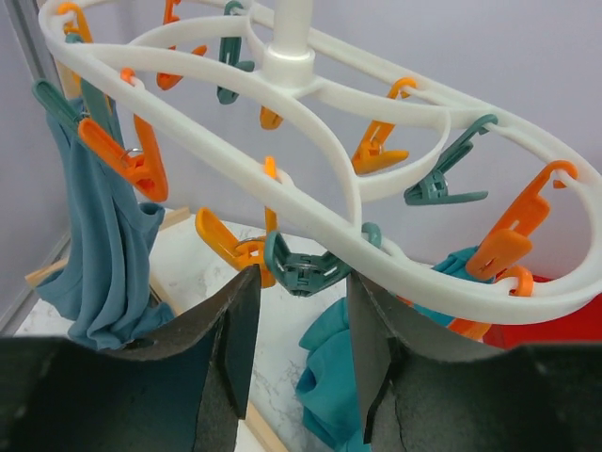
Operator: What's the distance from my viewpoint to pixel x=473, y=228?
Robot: 66 cm
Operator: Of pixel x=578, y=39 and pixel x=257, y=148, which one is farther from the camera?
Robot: pixel x=257, y=148
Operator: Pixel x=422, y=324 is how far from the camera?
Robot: 9 cm
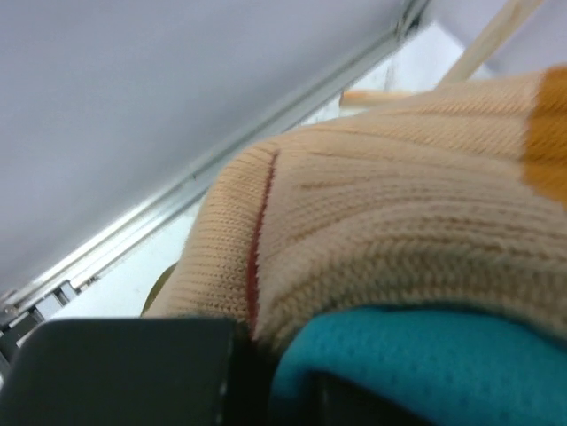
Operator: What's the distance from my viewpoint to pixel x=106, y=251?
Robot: 39 cm
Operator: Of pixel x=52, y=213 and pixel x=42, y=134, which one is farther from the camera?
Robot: pixel x=52, y=213
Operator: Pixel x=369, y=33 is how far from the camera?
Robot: 53 cm
